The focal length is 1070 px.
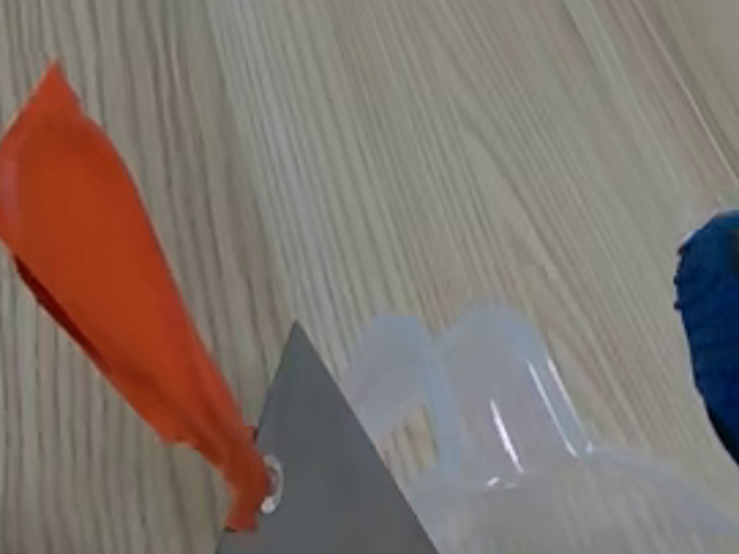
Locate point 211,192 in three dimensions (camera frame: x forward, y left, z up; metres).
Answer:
(0.314, 0.046, 0.025)

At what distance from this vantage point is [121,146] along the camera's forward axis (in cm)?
31.5

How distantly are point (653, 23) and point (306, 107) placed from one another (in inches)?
6.19

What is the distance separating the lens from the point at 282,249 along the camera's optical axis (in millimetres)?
309

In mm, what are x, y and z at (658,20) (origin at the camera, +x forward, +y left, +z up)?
(414, -115, 102)

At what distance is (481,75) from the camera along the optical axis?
371 millimetres

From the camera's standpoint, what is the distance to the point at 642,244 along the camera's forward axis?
0.346 meters

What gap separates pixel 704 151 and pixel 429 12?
112mm

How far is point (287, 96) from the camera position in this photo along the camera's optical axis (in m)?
0.342

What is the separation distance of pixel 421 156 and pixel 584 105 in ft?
0.237

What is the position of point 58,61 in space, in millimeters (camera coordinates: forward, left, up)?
(326, 94, 66)

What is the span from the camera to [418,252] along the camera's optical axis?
0.321 meters

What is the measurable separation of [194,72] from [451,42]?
94 mm

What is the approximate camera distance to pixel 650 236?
13.74 inches

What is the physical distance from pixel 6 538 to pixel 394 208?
0.144 metres

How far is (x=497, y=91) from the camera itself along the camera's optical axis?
36.8 cm

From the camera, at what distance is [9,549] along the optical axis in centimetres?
24.5
